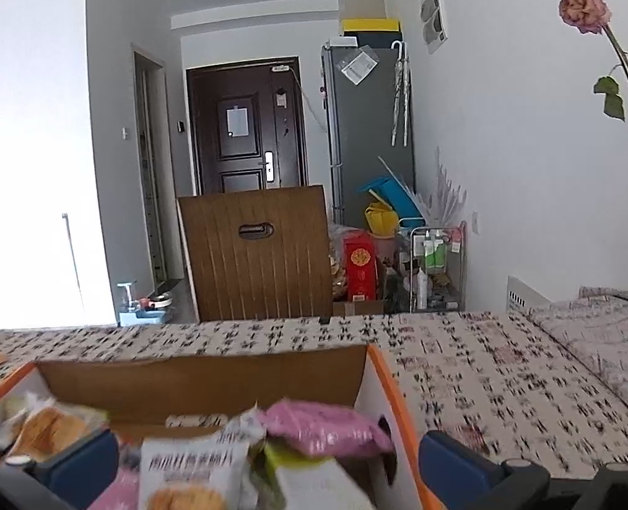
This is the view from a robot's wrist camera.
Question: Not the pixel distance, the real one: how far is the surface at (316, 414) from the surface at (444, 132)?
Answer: 2.20 m

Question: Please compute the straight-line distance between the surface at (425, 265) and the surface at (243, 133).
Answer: 3.28 m

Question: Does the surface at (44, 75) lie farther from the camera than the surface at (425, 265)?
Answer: yes

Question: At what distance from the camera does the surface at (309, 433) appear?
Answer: 0.27 m

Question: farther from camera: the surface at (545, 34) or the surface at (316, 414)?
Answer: the surface at (545, 34)

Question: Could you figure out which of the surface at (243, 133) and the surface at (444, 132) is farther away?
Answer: the surface at (243, 133)

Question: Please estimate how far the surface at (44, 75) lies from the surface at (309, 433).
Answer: 3.03 m

